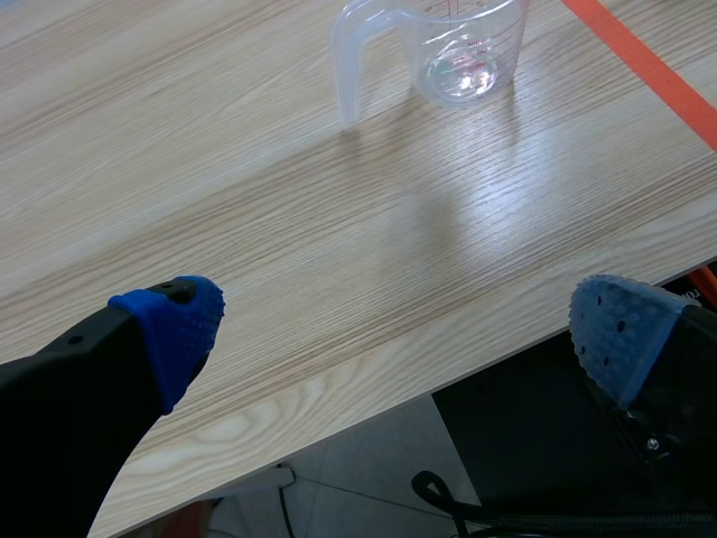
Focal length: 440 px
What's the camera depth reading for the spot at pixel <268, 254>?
30.9 cm.

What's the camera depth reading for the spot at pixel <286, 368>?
27.6 cm.

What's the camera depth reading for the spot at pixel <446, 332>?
26.3 cm.

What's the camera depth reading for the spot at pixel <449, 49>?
26.1 cm.

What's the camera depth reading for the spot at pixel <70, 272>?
34.1 cm.

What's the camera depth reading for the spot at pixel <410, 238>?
29.1 cm.

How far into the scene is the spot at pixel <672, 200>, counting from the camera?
26.3 cm.

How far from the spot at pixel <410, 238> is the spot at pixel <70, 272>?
26.6 cm.

